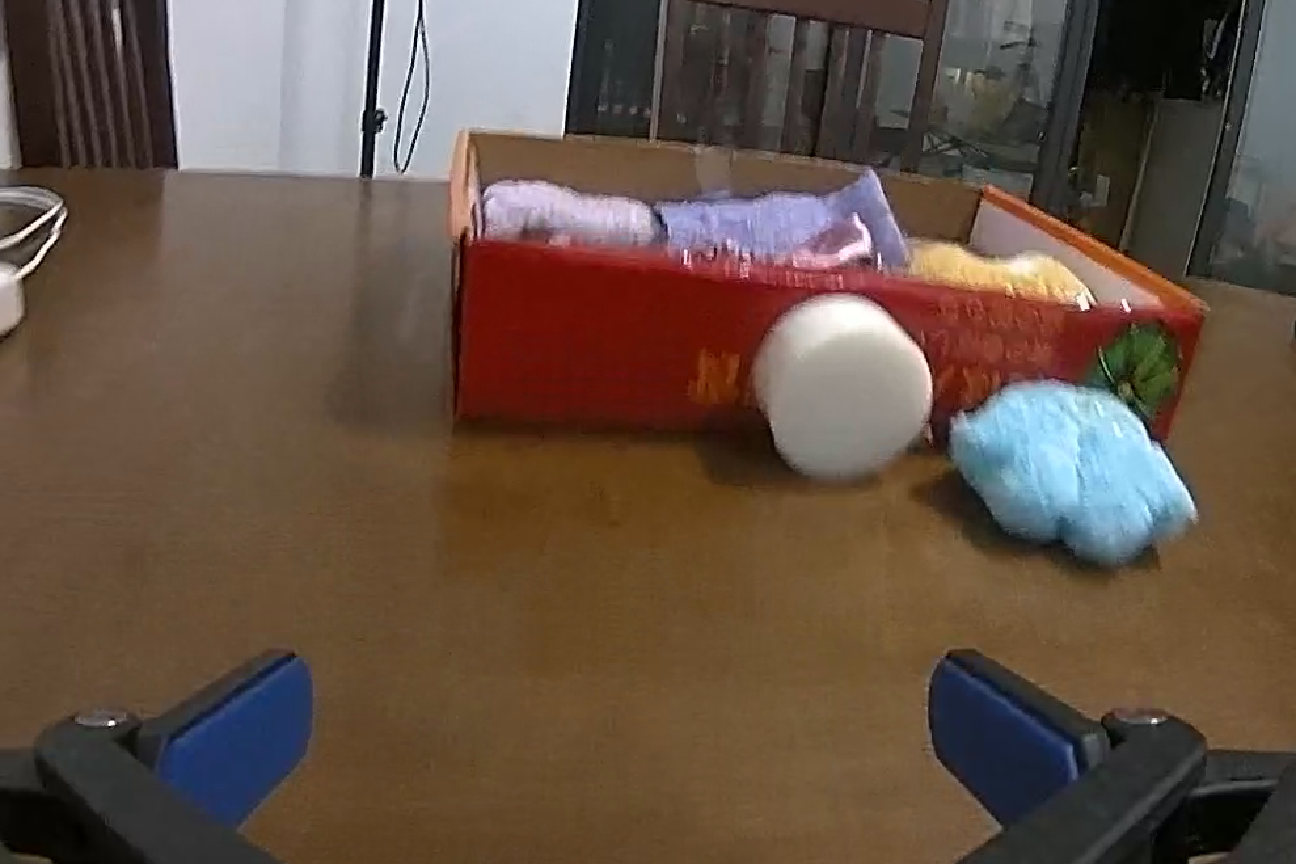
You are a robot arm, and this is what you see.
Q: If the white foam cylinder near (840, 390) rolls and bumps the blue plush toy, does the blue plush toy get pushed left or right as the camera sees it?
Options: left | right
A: right
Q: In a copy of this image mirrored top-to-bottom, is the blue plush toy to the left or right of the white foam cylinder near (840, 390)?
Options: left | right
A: right
